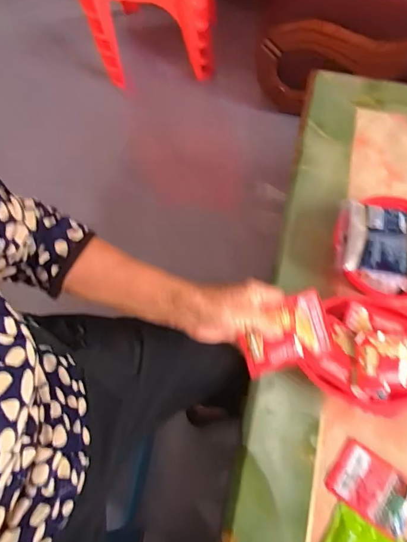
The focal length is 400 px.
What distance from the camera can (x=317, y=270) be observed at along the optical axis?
2.036 feet

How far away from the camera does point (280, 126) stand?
4.569ft

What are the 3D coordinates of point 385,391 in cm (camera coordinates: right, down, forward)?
(22.9, 14.9, 49.5)

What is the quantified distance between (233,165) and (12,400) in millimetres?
1379

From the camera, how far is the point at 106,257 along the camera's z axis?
407 millimetres

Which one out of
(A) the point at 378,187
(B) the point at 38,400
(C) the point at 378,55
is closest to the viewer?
(B) the point at 38,400

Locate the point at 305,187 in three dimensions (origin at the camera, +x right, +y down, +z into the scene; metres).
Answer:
(0.179, -0.145, 0.683)

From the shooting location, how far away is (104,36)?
1.309 m

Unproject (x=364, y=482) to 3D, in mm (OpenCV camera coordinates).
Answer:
(203, 261, 502)

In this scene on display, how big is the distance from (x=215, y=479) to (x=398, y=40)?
1.201 meters

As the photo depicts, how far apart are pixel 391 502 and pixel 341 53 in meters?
1.101

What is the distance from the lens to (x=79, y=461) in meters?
0.412

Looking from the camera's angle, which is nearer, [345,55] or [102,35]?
[345,55]

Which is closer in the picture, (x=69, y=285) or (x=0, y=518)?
(x=0, y=518)

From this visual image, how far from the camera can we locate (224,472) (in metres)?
0.963

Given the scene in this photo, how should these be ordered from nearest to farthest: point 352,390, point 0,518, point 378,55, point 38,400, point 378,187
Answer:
1. point 0,518
2. point 38,400
3. point 352,390
4. point 378,187
5. point 378,55

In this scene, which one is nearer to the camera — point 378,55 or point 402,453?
point 402,453

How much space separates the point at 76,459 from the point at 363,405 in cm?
33.2

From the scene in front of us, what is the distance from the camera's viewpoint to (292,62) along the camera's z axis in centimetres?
118.1

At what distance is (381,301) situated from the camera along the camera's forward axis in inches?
21.65

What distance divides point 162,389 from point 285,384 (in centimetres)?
16.8

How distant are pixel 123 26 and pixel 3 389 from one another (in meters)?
1.842

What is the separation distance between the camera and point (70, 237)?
0.399m
